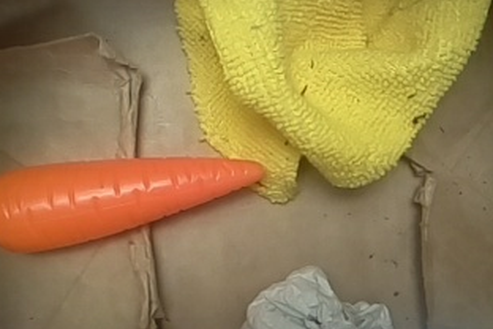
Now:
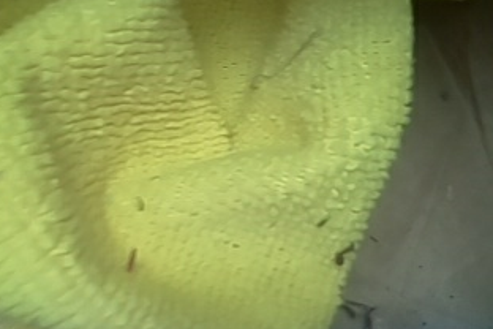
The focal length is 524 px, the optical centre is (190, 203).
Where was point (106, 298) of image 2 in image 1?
[293, 100]
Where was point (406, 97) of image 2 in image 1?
[477, 35]
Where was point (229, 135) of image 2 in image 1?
[367, 41]
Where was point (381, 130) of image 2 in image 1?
[457, 51]
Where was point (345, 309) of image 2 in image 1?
[411, 166]
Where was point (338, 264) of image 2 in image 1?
[414, 124]
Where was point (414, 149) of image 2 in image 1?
[486, 78]
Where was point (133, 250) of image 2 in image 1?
[305, 87]
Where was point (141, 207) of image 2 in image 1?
[312, 66]
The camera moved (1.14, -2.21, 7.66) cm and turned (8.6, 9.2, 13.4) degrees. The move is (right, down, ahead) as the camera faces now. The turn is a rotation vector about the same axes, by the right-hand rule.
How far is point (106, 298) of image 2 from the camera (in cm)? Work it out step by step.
Match in image 1: (293, 100)
Lens distortion: small
Without the rotation = (293, 100) rotated by (-8.6, -9.2, -13.4) degrees = (190, 170)
Shift in y = 170 − 298 = -128 px
Pixels from centre = 170 − 203 = -33 px
Depth = (focal length × move down − pixels from centre × move ahead) / shift = (524 × (-2.21) − (-33) × 7.66) / (-128) = (-1158.04 − (-252.78)) / (-128) = -905.26 / (-128) = 7.1 cm
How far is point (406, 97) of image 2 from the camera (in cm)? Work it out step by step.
Match in image 1: (477, 35)
Lens distortion: too large to triangulate
Depth ≈ 8.3 cm
